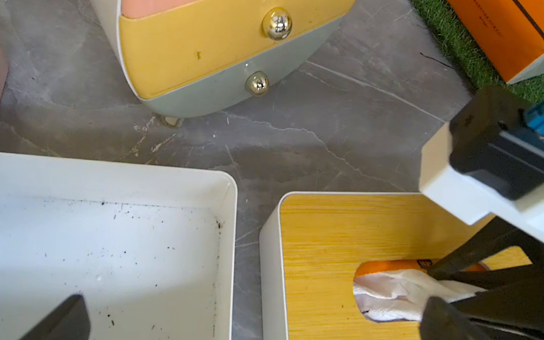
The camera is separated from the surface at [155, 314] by 0.296 metres.
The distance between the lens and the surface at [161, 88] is 0.247 metres.
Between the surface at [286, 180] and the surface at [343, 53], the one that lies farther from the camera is the surface at [343, 53].
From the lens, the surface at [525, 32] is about 0.411 metres away.
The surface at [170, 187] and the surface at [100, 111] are 0.133 metres apart.
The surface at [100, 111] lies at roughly 0.337 metres from the camera.
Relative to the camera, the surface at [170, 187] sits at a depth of 0.276 metres.
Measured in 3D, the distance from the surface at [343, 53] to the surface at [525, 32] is 0.213 metres.
